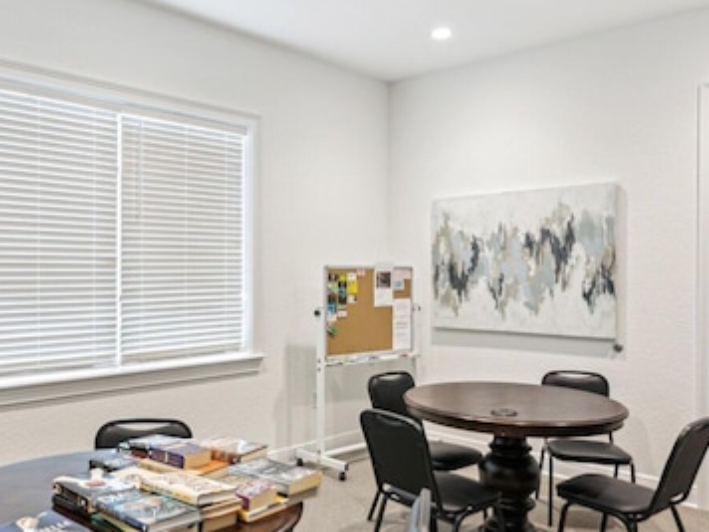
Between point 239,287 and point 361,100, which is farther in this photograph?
point 361,100

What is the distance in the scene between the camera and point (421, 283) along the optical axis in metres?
5.78

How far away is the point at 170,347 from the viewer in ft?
14.0

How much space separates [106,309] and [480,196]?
2.98m

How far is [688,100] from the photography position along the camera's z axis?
4601mm

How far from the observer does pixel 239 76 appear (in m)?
4.72

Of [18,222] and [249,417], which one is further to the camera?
[249,417]

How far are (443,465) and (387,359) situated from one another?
5.54ft

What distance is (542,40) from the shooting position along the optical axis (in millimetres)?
5110

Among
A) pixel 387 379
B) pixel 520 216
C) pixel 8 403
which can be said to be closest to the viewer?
pixel 8 403

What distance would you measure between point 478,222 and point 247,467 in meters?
3.73

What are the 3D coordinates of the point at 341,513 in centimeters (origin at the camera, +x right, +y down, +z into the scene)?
(-9, 151, 404)

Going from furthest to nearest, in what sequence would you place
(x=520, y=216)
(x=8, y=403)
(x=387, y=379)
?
(x=520, y=216) → (x=387, y=379) → (x=8, y=403)

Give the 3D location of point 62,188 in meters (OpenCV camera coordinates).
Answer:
(-1.67, -0.45, 3.69)

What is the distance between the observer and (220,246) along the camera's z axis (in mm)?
4630

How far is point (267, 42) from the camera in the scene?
4.91m

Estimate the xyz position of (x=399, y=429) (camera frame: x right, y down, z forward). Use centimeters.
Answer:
(18, 69, 285)

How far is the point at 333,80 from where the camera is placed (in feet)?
18.1

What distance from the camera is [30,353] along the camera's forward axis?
11.5 feet

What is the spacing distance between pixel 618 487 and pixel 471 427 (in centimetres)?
76

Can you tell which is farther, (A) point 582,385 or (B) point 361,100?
(B) point 361,100

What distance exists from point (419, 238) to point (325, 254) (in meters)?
0.90

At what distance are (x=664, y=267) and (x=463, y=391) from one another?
171 cm
